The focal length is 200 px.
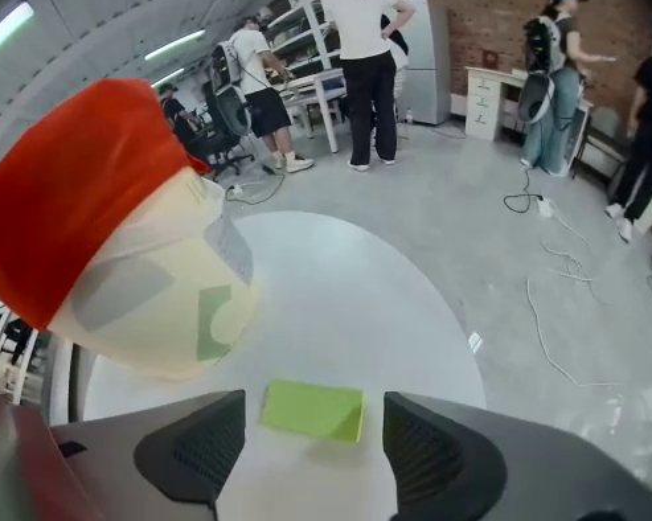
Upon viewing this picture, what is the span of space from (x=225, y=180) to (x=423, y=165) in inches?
86.70

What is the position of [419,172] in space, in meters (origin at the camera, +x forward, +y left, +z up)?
(1.467, -0.727, 0.699)

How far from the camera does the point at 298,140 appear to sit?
258.3cm

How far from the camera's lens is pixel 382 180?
4.873 feet

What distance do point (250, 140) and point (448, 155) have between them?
3.142 metres

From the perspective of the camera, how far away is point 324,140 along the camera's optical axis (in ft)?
7.634

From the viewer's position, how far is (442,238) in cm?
102.7

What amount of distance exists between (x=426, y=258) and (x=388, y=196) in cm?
57.5

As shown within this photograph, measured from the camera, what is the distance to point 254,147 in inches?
113.61

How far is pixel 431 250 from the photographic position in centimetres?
99.2

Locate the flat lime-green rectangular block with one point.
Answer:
(312,409)

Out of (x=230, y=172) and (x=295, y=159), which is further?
(x=230, y=172)

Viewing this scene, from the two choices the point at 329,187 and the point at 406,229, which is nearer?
the point at 406,229

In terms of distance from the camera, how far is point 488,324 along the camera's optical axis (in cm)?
69.6

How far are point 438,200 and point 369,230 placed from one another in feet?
1.741

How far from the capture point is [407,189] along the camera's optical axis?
135.1 centimetres

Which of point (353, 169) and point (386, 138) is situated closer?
point (386, 138)

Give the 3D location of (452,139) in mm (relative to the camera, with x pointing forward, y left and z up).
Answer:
(1770, -1288, 1272)
